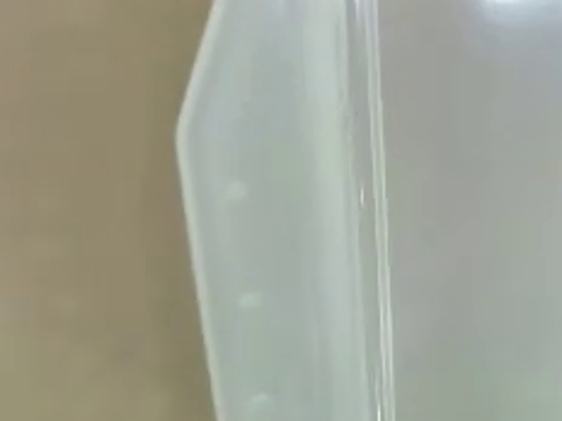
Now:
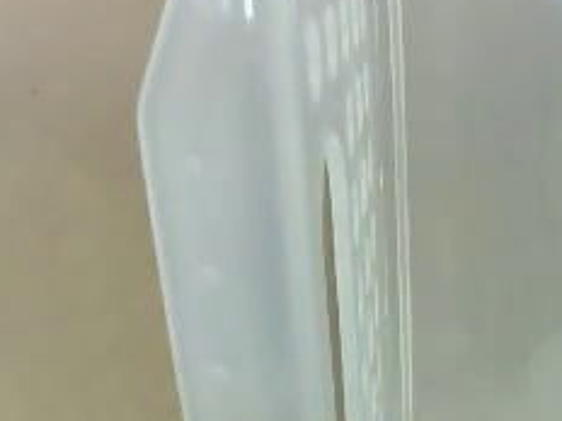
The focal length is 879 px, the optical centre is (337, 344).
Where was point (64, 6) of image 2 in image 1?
out of view
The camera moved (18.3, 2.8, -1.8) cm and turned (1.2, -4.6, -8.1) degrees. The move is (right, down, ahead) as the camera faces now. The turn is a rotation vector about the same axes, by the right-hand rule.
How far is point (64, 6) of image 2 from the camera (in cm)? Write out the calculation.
Match in image 1: out of view, so can't triangulate
Depth by eye ≈ 15.9 cm
